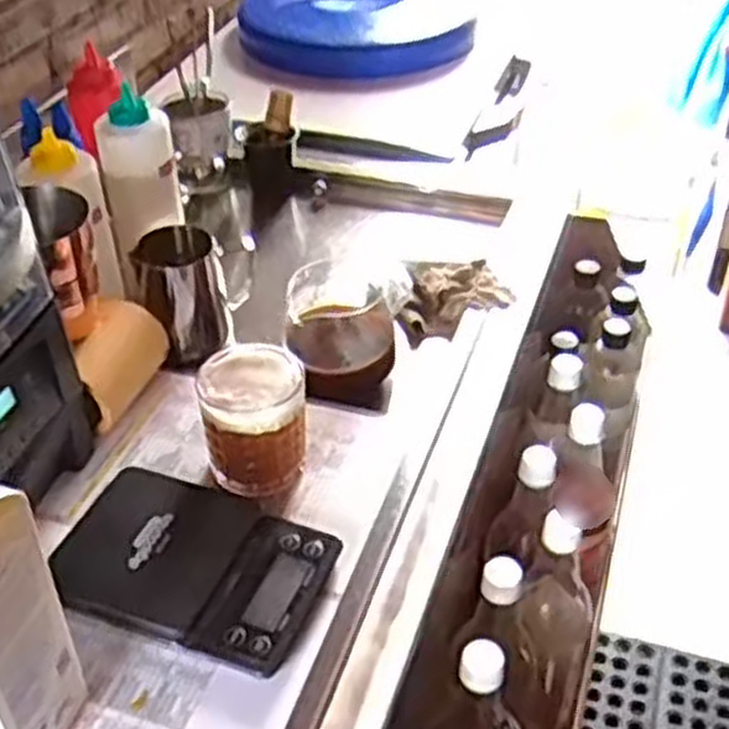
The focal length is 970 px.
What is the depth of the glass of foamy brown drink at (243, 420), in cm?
77.9
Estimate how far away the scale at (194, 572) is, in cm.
71.4
